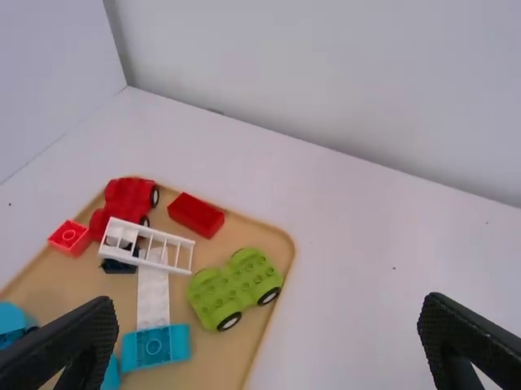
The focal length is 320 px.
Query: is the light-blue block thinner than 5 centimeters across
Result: yes
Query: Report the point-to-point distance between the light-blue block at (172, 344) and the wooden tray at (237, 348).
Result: 6.3 centimeters
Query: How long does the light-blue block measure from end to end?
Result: 6.0 centimeters
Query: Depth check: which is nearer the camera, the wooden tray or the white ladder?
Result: the wooden tray
